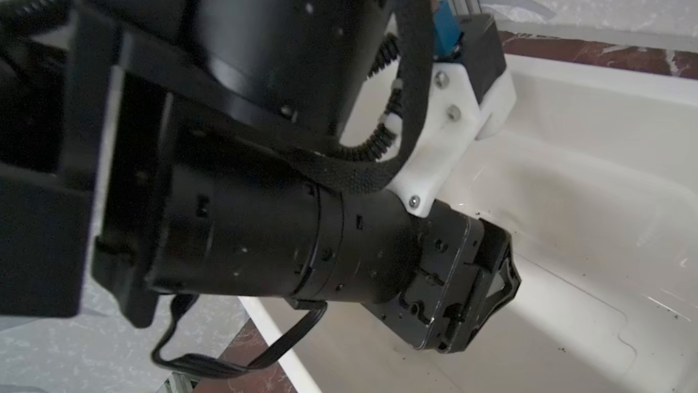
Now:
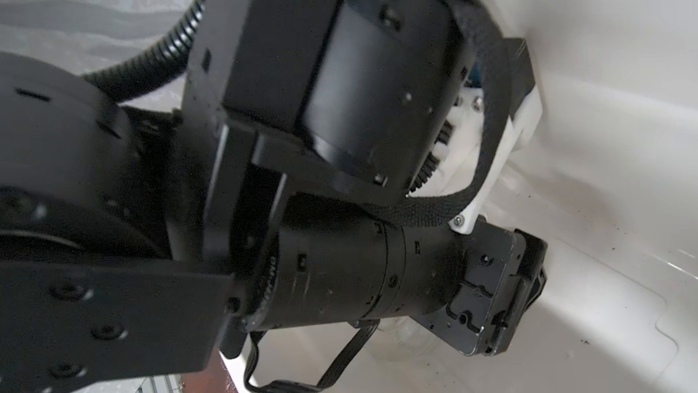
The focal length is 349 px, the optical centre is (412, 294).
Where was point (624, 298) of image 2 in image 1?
[592, 314]
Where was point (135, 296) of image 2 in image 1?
moved
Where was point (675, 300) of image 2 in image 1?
[632, 316]
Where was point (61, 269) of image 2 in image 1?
moved
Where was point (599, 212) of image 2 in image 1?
[570, 246]
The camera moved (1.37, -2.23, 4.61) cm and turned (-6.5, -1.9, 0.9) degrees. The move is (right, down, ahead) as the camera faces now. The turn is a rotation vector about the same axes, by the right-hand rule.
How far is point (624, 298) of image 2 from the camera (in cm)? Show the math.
Match in image 1: (592, 314)
Lens distortion: small
With the camera's turn undone = (592, 314) rotated by (6.5, 1.9, -0.9) degrees = (607, 271)
Shift in y = 271 - 298 = -27 px
Pixels from centre = 271 - 294 = -23 px
Depth = (focal length * move down - pixels from centre * move ahead) / shift = (349 * (-2.23) - (-23) * 4.61) / (-27) = (-778.27 - (-106.03)) / (-27) = -672.24 / (-27) = 24.9 cm
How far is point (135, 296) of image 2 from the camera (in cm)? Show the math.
Match in image 1: it moved, so can't triangulate
Depth by eye ~ 8.0 cm
